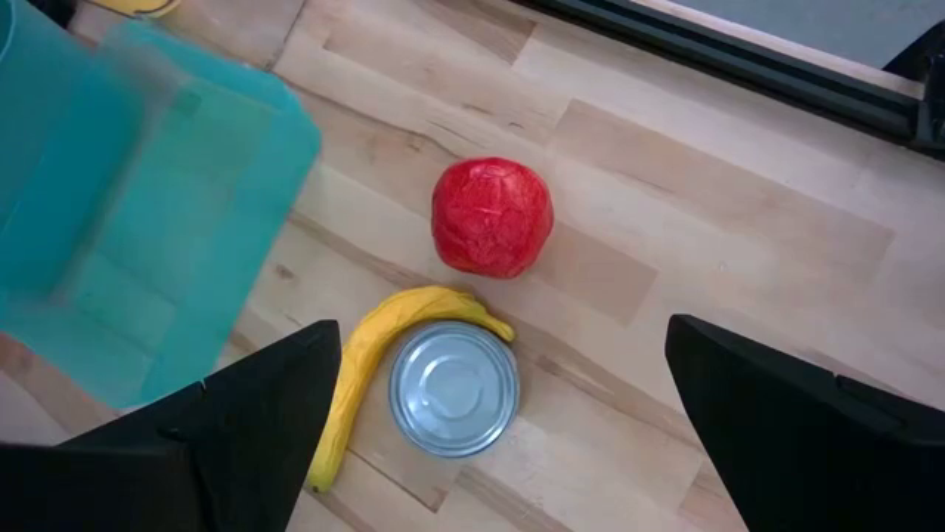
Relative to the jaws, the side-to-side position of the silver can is 2.2 centimeters to the left.
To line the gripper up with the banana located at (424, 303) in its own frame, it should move 4.2 centimeters to the left and 8.3 centimeters down.
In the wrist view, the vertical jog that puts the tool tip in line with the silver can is 12.2 centimeters down.
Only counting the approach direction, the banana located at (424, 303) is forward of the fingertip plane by 19.8 centimeters.
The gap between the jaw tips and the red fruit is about 17.4 centimeters.
